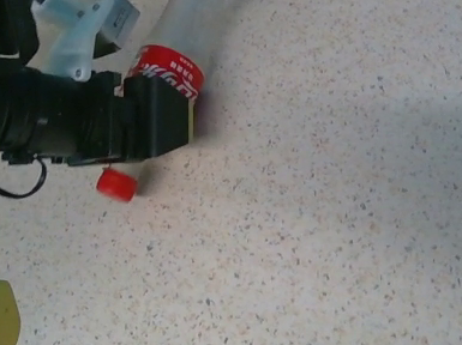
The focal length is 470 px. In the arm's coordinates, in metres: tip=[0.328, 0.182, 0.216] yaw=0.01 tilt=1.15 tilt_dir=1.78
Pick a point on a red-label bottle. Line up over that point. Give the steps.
Red-label bottle: pixel (195, 17)
Going straight down, the gripper lands: below the image
Gap right in the image: about -0.120 m
Gap up in the image: about 0.320 m
Image right, in the arm's axes = (cos(yaw), sin(yaw)) = (cos(0.01), sin(0.01)) = (1.000, 0.010)
Image up, in the arm's axes = (-sin(yaw), cos(yaw)) = (-0.010, 1.000)
Move = gap right * image right + gap up * image up = -0.120 * (1.000, 0.010) + 0.320 * (-0.010, 1.000) = (-0.123, 0.319) m
New position = tip + move = (0.328, 0.182) + (-0.123, 0.319) = (0.205, 0.501) m
Length of the move = sqrt((-0.123)^2 + 0.319^2) = 0.342 m
Lined up before moving (within 0.02 m)? 0.342 >= 0.02, so no
